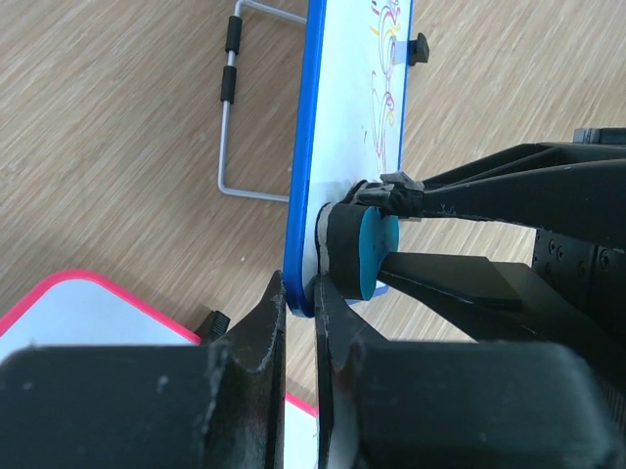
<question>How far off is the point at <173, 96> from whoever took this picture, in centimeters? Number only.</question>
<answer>28.0</answer>
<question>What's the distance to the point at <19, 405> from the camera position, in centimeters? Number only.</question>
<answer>3.1</answer>
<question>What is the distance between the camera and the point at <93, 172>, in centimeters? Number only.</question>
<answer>25.9</answer>
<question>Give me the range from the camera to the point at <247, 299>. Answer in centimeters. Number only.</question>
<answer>29.8</answer>
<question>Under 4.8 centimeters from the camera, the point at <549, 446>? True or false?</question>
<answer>true</answer>
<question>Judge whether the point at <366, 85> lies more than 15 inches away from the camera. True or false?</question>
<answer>false</answer>
